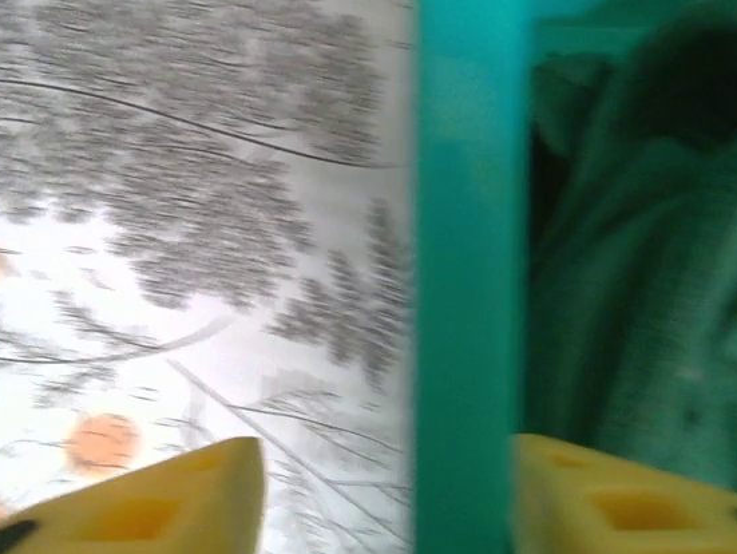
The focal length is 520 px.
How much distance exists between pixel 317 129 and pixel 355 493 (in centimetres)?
11.9

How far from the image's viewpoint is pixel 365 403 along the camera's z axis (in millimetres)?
171

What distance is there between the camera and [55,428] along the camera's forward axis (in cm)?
16.5

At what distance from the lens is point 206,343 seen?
166 mm

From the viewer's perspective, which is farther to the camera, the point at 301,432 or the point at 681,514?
the point at 301,432

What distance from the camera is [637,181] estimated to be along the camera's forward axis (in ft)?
0.448

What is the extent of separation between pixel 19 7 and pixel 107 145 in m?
0.047

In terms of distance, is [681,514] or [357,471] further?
[357,471]

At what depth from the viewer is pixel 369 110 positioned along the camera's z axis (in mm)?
163

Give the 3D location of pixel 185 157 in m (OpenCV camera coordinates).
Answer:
(-0.056, -0.037, 0.160)

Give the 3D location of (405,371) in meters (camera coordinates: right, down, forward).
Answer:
(0.012, 0.031, 0.171)

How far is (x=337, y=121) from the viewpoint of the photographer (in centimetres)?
16.2

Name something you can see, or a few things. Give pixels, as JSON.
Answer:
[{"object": "teal basket", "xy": [471, 283]}]

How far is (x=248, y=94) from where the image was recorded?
0.160m

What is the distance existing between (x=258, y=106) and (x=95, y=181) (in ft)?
0.180

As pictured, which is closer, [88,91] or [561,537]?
[561,537]

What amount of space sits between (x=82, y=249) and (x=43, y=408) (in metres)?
0.052

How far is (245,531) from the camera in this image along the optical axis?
0.274 feet
